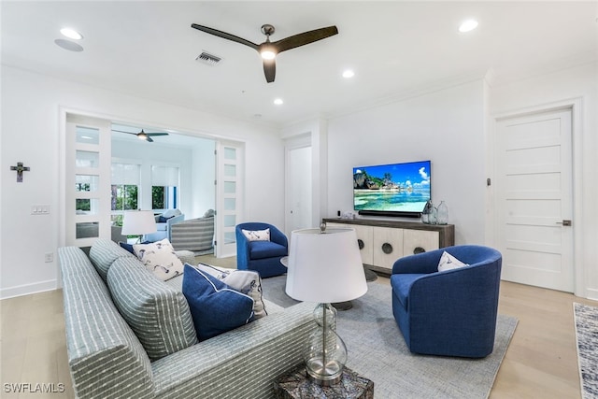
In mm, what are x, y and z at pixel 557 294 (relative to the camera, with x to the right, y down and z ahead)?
(3058, 1128, 3170)

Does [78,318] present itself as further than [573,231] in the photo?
No

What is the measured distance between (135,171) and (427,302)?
26.8ft

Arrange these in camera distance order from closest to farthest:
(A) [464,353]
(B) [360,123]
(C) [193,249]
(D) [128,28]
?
(A) [464,353], (D) [128,28], (B) [360,123], (C) [193,249]

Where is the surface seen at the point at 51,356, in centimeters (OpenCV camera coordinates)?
(-188, 119, 204)

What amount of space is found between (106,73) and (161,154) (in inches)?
193

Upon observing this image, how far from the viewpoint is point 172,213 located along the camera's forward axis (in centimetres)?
714

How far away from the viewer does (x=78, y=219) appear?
3.75 meters

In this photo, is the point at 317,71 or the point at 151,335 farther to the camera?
the point at 317,71

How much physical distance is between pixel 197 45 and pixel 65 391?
3.07 metres

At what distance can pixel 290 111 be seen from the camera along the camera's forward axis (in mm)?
5035

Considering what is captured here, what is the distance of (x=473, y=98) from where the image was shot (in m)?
3.51

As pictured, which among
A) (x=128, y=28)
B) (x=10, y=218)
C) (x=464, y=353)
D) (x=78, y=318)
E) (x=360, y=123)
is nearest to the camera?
(x=78, y=318)

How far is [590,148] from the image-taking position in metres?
3.04

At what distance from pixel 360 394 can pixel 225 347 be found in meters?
0.57

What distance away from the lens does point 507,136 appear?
3631mm

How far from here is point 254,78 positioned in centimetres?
360

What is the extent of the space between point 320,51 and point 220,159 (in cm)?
302

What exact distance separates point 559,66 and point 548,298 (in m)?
2.73

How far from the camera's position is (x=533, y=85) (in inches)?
134

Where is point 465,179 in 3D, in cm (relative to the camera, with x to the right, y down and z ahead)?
(223, -26, 357)

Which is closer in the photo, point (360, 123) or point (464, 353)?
point (464, 353)

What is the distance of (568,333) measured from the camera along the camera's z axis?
2301 millimetres
